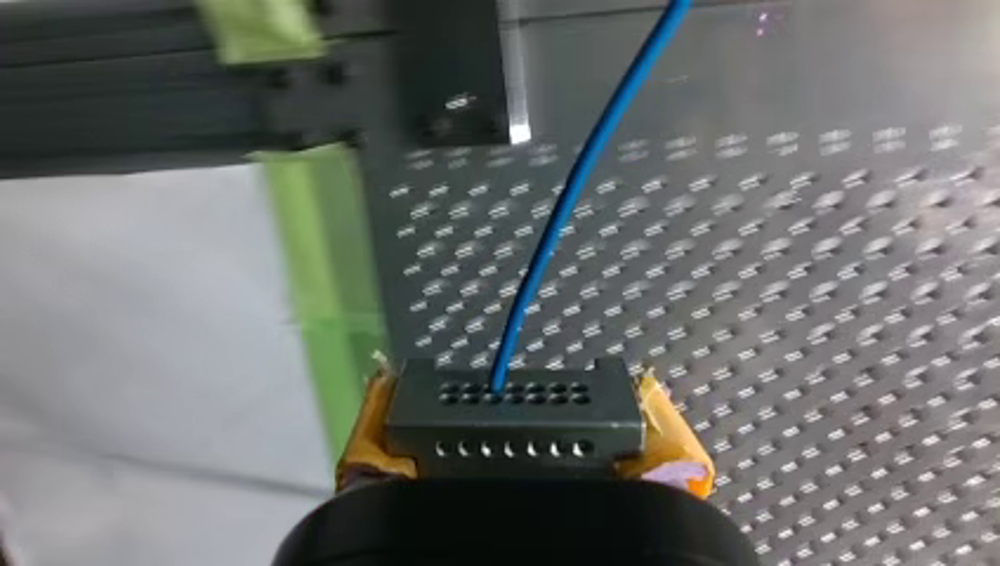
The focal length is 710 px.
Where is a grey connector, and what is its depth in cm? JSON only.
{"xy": [512, 409], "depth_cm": 12.4}
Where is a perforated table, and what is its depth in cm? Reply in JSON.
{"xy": [826, 293], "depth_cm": 31.1}
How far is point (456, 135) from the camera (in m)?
0.320
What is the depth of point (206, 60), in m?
0.343
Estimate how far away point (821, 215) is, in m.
0.298
